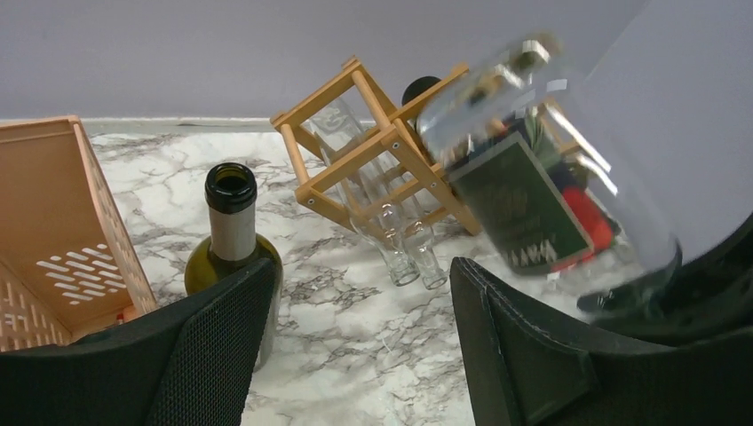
Which way should a virtual pan shift the view, left or right, so that the bottle seen at x=233, y=246 drifts toward the edge?
A: left
B: right
B
The organizer seen at x=74, y=283 sits toward which compass direction, west or east, if this photo was taken with the camera level and looking north?
A: west
B: east
A
If the camera pans right, will the organizer seen at x=74, y=283 drift toward the middle of the frame?
A: yes
B: no
B
